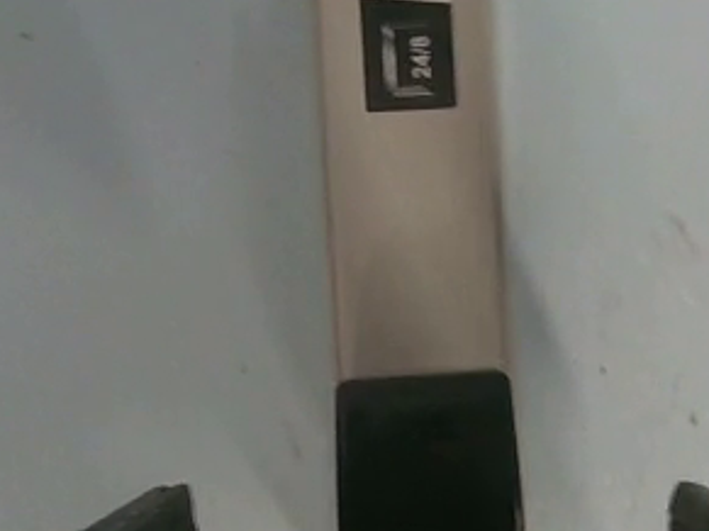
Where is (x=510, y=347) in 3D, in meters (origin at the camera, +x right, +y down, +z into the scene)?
(0.031, 0.016, 0.185)

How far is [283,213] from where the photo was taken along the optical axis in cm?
18.1

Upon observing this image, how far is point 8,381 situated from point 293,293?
5.9cm

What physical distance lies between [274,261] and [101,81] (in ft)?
0.14

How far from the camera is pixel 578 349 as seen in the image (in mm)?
182

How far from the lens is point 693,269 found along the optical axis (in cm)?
17.7

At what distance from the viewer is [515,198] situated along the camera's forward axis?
0.18 metres

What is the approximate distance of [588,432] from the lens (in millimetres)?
184

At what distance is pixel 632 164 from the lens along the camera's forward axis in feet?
0.58

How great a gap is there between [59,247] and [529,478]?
0.10m

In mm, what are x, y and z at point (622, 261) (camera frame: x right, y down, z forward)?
(51, -1, 179)

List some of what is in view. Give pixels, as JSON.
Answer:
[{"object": "stapler", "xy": [422, 295]}]

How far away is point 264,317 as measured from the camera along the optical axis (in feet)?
0.61

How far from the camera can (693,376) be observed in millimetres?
179

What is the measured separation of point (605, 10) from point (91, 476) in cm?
13.2
